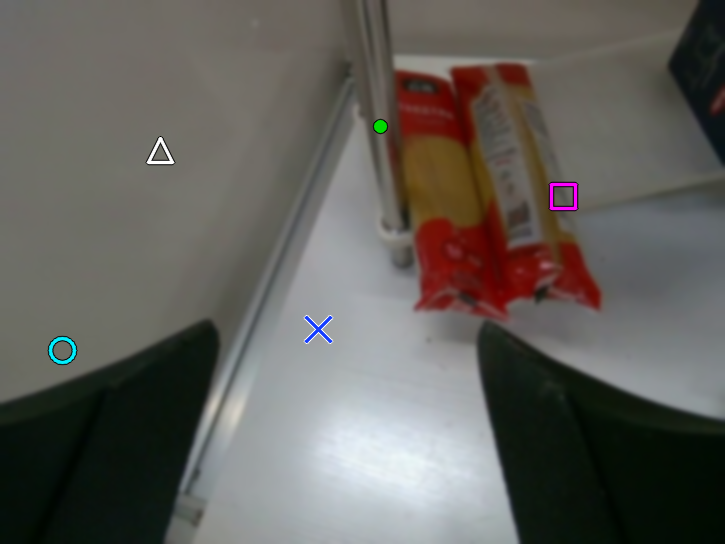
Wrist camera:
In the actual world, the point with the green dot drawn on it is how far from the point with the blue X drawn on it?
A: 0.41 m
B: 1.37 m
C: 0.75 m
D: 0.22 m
D
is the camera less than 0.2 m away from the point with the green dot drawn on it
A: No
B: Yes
A
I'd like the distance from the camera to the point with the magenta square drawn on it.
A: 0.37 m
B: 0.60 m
A
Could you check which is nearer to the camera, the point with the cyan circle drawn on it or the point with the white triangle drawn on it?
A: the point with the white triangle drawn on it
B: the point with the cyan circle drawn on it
B
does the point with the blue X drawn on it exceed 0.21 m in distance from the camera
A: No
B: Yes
B
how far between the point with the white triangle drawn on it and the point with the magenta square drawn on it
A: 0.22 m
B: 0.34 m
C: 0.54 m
B
